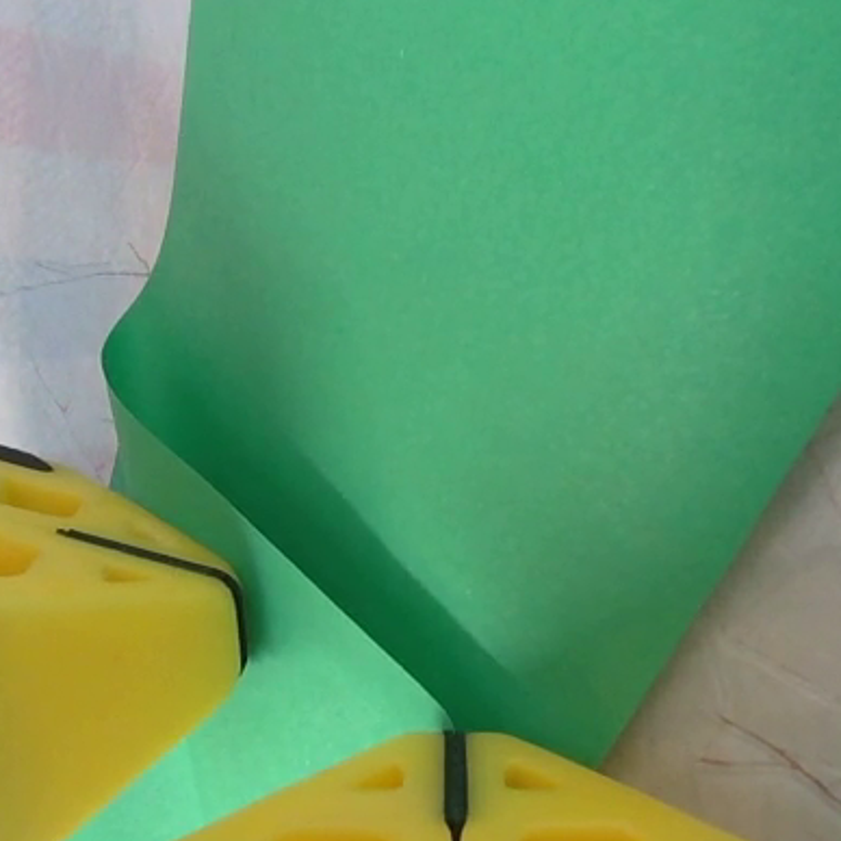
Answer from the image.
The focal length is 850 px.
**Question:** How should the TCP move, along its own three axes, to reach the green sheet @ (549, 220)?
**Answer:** right by 0.9 cm, up by 5.7 cm, forward by 1.7 cm

